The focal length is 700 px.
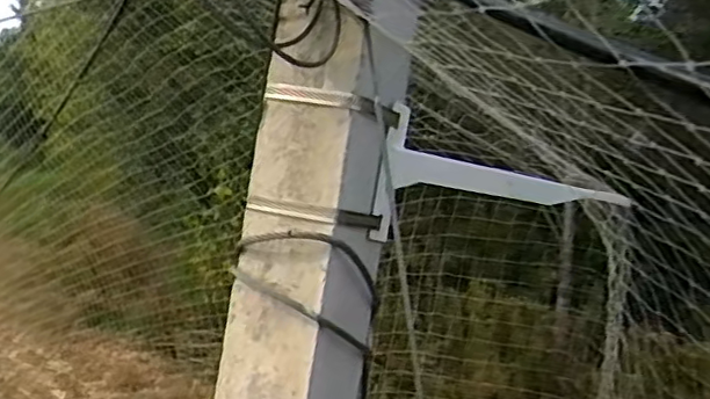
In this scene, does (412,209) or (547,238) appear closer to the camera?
(547,238)

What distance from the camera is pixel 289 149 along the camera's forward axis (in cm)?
56.4

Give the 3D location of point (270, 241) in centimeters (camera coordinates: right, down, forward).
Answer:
(-6.8, 3.4, 56.2)

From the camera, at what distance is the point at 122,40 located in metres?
0.815

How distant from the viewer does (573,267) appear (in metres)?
0.635

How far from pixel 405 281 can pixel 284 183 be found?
243 millimetres

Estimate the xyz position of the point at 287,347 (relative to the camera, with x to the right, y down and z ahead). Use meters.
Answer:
(-0.053, 0.116, 0.546)

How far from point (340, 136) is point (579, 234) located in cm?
26.0

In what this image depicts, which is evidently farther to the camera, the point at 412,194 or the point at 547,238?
the point at 412,194

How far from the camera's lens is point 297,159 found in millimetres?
559

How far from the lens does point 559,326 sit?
24.32 inches

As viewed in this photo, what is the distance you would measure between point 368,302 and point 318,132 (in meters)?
0.151

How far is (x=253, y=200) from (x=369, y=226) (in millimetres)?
98

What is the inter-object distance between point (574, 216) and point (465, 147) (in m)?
0.125

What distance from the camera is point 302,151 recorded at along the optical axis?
21.96 inches

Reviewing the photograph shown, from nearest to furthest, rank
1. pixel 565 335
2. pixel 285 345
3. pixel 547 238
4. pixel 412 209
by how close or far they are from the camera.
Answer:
pixel 285 345, pixel 565 335, pixel 547 238, pixel 412 209

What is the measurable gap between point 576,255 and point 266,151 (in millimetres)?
298

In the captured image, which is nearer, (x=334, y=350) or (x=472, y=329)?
(x=334, y=350)

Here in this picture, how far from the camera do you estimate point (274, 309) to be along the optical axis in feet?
1.828

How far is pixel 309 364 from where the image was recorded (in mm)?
531

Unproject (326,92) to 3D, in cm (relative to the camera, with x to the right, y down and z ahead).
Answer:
(-2.2, -8.5, 55.1)

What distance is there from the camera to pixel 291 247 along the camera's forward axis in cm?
55.2

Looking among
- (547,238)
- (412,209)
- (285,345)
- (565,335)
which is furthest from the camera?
(412,209)
